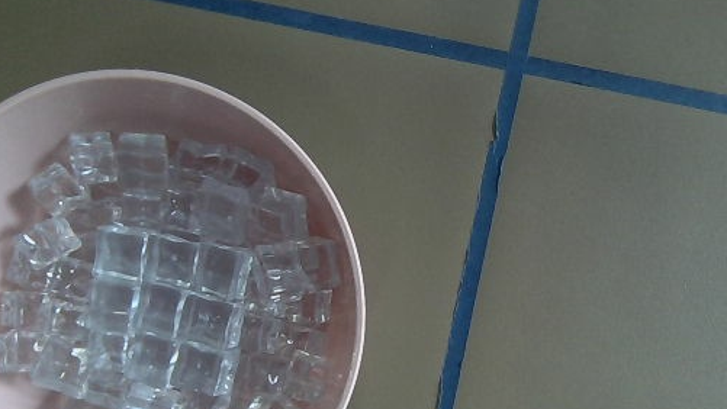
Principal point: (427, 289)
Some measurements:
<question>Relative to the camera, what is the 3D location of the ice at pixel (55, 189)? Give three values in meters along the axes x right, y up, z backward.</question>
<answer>-0.179, 0.048, -0.324</answer>
